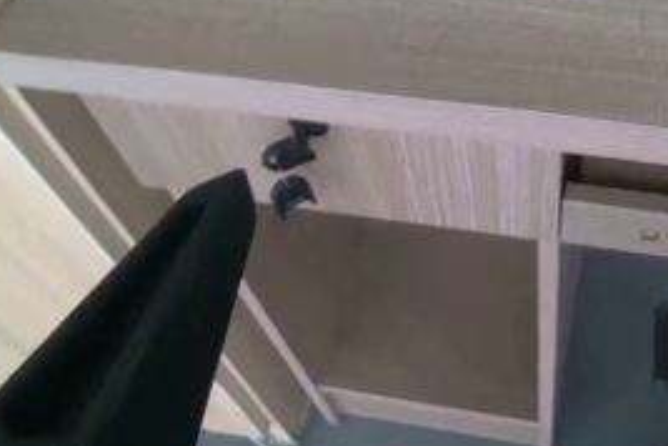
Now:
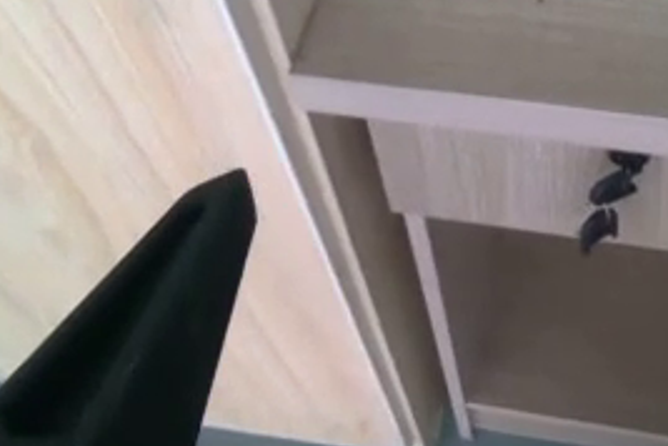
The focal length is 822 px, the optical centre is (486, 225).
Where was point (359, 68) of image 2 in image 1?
[40, 43]
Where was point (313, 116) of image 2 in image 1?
[26, 92]
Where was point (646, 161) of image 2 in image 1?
[326, 130]
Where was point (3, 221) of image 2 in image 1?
out of view
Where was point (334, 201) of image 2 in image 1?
[76, 174]
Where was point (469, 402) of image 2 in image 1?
[320, 385]
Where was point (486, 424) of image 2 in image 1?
[351, 409]
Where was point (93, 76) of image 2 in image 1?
out of view
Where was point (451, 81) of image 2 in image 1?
[121, 53]
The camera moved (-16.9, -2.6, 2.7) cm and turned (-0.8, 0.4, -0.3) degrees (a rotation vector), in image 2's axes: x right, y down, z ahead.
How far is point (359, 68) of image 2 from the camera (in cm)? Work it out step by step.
In image 1: (40, 43)
Lens distortion: small
Corrected for the turn = (40, 43) rotated by (0.8, -0.4, 0.3) degrees = (32, 28)
Shift in x = 32 − 359 = -327 px
Pixels from centre = 32 − 486 = -454 px
Depth = (focal length × move right − pixels from centre × move ahead) ÷ shift = (822 × (-16.9) − (-454) × 2.7) ÷ (-327) = (-13891.8 − (-1225.8)) ÷ (-327) = -12666 ÷ (-327) = 38.7 cm
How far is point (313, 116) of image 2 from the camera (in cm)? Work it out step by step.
In image 1: (26, 92)
Lens distortion: small
Corrected for the turn = (26, 92) rotated by (0.8, -0.4, 0.3) degrees = (18, 77)
Shift in x = 18 − 313 = -295 px
Pixels from centre = 18 − 486 = -468 px
Depth = (focal length × move right − pixels from centre × move ahead) ÷ shift = (822 × (-16.9) − (-468) × 2.7) ÷ (-295) = (-13891.8 − (-1263.6)) ÷ (-295) = -12628.2 ÷ (-295) = 42.8 cm
